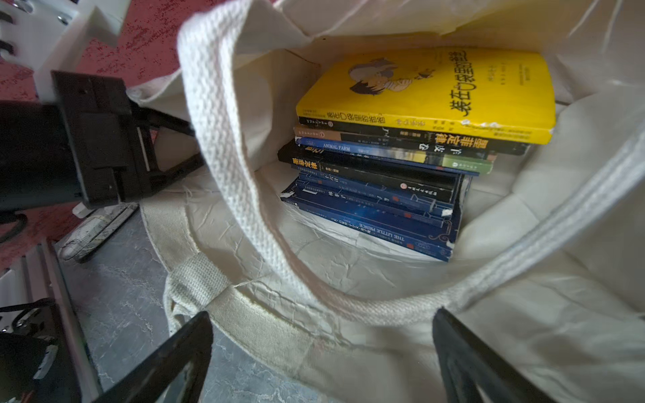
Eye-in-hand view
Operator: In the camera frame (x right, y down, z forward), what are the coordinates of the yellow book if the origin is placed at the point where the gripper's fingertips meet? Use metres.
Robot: (0.108, -0.145, 0.112)
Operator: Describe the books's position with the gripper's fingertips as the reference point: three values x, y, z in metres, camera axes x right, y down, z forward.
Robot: (0.062, -0.053, 0.150)
